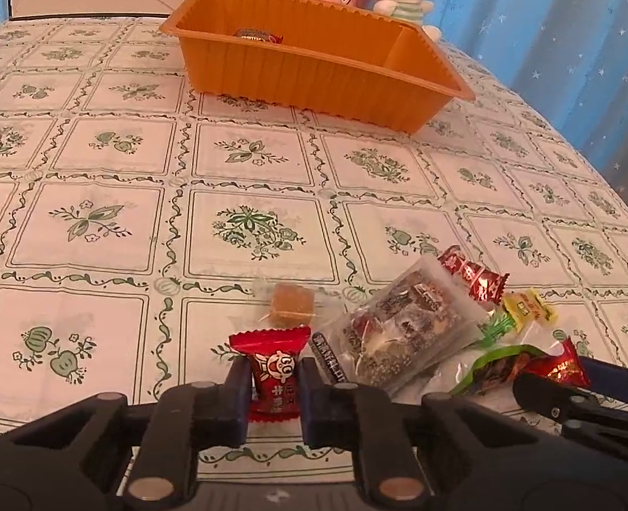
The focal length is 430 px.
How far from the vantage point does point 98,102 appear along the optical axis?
1.040 feet

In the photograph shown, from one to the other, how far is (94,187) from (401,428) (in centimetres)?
23.9

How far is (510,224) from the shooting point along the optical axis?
1.070 feet

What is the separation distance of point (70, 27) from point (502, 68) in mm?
895

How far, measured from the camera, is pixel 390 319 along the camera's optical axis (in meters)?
0.187

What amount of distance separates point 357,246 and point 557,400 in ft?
0.486

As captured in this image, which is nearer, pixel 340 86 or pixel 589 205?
pixel 340 86

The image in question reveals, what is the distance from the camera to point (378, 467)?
0.221 ft

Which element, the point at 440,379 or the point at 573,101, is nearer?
the point at 440,379

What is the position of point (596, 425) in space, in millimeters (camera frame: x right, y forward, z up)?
(120, 140, -69)

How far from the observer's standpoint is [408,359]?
0.581 ft

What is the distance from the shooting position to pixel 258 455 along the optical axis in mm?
159

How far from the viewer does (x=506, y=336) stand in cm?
20.4

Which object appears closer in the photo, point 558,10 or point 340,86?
point 340,86

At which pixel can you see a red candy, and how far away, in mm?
(274, 376), 138 mm

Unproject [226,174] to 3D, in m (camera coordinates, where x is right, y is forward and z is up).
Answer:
(-0.059, 0.283, 0.055)

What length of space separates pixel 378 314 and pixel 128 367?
11.4 centimetres

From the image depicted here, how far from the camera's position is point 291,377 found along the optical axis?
0.138 meters
